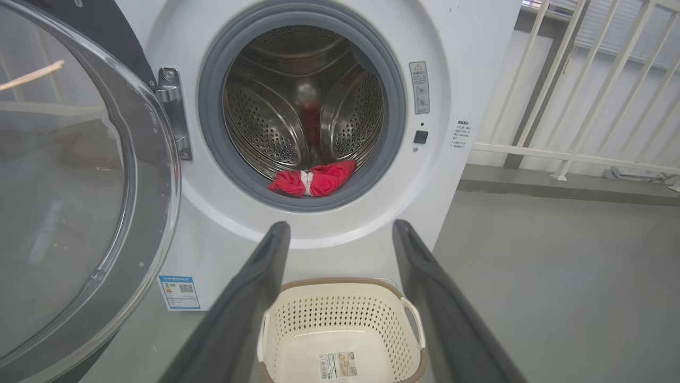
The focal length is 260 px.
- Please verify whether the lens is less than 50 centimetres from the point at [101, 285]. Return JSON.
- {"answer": true}
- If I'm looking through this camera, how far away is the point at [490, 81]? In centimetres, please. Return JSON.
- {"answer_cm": 40.8}
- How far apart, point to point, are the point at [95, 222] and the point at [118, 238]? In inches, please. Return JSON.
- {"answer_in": 1.1}
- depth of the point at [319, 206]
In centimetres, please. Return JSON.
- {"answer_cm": 50.9}
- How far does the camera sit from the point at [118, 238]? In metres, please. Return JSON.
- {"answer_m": 0.301}
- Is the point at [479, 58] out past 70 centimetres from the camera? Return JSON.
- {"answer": false}
